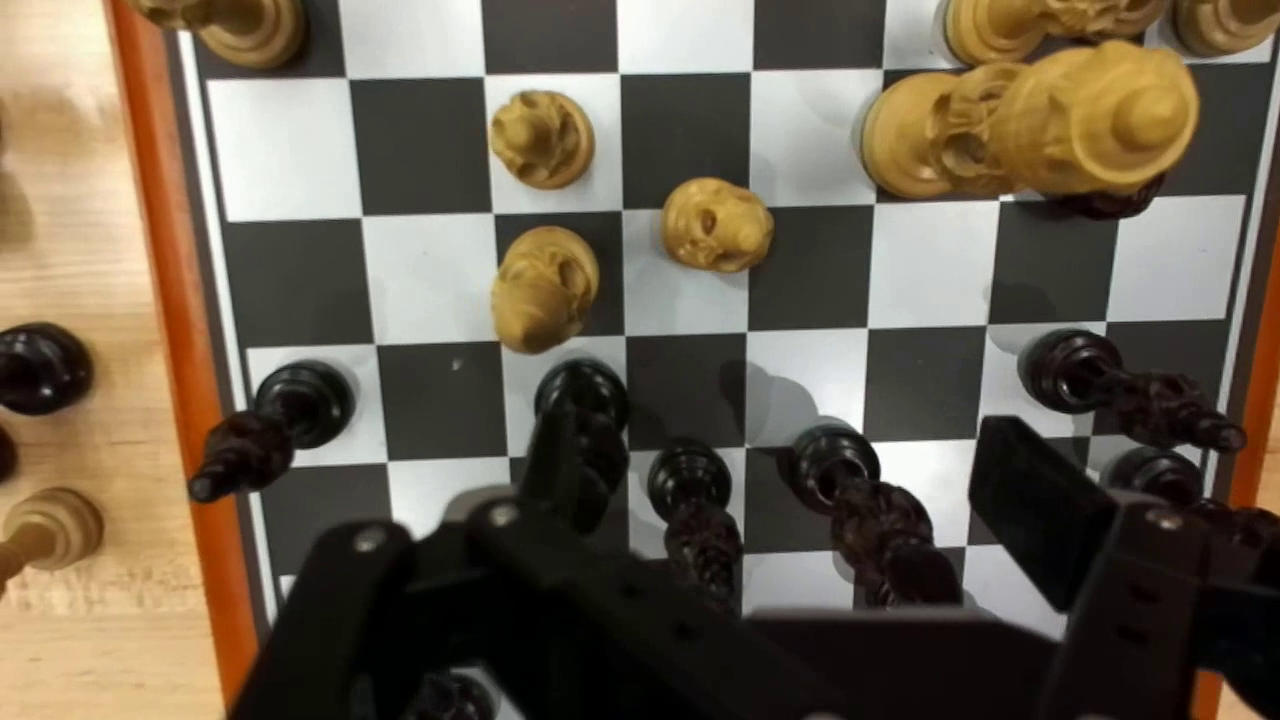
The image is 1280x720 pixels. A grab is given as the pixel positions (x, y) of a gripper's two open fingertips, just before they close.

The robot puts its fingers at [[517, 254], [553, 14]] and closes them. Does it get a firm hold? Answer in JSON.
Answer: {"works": false, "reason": "blocked"}

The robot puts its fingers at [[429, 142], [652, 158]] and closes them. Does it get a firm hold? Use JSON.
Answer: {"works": true}

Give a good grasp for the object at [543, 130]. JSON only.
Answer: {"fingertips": [[464, 131], [618, 147]]}

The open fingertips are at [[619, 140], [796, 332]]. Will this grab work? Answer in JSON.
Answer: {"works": true}

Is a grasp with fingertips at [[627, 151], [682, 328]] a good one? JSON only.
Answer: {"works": false, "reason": "slips"}

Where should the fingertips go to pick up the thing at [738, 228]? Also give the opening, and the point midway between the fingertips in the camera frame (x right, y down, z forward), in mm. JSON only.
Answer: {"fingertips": [[691, 305], [759, 147]], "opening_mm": 44, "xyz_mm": [22, -34, 189]}

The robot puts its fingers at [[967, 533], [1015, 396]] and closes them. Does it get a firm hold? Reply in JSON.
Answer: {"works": false, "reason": "misses"}

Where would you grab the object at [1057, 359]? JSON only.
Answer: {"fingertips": [[1108, 481], [1167, 309]]}

